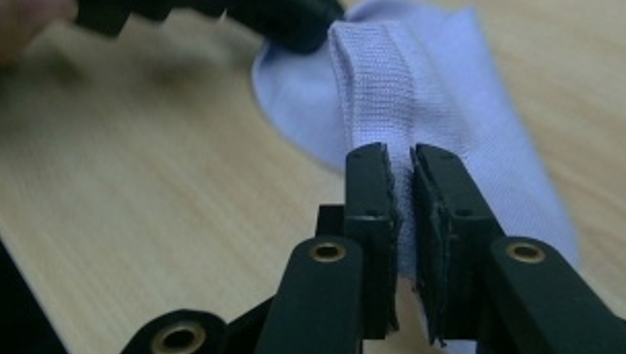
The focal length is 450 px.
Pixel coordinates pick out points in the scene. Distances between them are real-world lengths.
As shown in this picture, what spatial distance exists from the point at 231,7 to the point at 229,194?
67mm

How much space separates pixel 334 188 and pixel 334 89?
0.121 ft

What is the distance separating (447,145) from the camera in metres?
0.117

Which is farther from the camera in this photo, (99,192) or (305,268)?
(99,192)

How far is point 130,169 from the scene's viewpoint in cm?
16.7

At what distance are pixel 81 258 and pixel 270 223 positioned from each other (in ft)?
0.203

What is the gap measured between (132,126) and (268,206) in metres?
0.066

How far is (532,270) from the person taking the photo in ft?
0.204

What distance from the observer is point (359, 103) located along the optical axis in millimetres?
114

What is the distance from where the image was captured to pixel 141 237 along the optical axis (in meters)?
0.153

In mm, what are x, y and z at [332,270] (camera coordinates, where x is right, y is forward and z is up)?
(3, 66, -13)

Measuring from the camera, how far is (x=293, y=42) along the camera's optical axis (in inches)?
6.84

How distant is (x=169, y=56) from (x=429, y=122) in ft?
0.409

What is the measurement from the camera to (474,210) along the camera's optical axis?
0.074 metres

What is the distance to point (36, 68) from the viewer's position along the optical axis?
20.0 centimetres

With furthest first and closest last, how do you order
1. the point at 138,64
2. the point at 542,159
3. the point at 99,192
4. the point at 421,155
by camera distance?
the point at 138,64
the point at 99,192
the point at 542,159
the point at 421,155

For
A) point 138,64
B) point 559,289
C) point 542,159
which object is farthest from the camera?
point 138,64

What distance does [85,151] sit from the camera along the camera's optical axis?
175mm

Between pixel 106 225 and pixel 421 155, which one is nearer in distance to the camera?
pixel 421 155

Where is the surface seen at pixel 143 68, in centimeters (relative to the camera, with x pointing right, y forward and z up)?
(-7.0, 19.1, 4.5)

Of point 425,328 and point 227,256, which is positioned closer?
point 425,328

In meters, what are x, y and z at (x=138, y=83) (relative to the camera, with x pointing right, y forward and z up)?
(-0.070, 0.187, 0.038)

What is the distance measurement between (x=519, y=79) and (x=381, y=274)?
11.8cm
